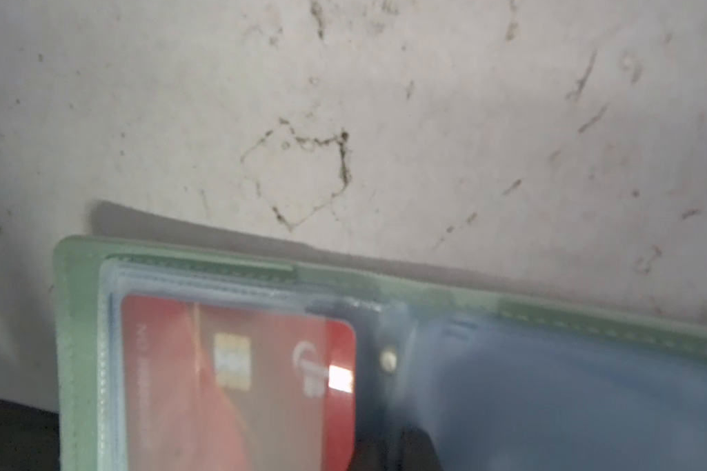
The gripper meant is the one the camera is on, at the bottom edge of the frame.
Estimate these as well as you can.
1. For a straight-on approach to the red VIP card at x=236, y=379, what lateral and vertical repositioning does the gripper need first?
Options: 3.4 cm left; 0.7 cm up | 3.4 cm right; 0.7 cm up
3.4 cm left; 0.7 cm up
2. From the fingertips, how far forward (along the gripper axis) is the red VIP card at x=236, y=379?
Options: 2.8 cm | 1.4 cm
1.4 cm
